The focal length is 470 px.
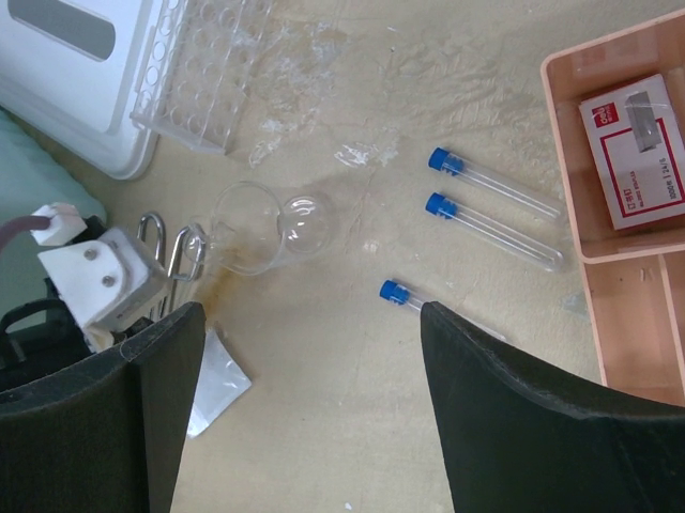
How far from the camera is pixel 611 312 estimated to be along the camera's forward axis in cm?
25.2

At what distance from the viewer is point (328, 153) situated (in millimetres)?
330

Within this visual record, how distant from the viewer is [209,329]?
38.9cm

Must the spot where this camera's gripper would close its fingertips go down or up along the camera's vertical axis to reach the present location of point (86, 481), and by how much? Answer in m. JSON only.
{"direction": "down", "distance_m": 0.018}

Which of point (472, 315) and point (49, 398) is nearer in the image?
point (49, 398)

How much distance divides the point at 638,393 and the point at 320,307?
0.198m

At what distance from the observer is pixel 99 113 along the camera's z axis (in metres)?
0.406

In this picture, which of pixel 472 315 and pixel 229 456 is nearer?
pixel 472 315

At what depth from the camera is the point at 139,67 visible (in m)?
0.381

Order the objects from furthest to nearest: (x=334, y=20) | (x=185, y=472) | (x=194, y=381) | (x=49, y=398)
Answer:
1. (x=185, y=472)
2. (x=334, y=20)
3. (x=194, y=381)
4. (x=49, y=398)

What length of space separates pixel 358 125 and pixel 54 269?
0.205 meters

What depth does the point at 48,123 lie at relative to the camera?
43.7 centimetres

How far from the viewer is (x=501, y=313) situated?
290 millimetres

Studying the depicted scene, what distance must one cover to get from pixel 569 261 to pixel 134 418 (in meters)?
0.251

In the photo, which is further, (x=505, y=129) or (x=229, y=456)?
(x=229, y=456)

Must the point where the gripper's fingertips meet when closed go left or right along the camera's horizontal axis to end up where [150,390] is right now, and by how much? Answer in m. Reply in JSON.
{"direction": "left", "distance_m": 0.032}

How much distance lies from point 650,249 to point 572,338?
0.109m

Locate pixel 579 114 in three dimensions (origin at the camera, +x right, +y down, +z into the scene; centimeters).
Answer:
(12.4, -7.4, 25.0)

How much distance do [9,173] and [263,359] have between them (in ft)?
0.843

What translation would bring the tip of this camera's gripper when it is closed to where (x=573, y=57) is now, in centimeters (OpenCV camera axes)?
(10.2, -9.7, 4.1)

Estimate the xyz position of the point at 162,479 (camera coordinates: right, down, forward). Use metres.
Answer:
(-0.043, 0.053, 0.106)

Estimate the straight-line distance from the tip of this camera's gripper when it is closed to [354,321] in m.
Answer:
0.187

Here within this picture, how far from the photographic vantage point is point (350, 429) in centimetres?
34.2

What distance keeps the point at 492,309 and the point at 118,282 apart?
216 mm

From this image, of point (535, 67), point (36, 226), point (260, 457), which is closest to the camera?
point (36, 226)

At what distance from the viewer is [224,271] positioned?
0.380 m

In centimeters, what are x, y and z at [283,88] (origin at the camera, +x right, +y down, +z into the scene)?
(-4.4, -12.4, 34.1)
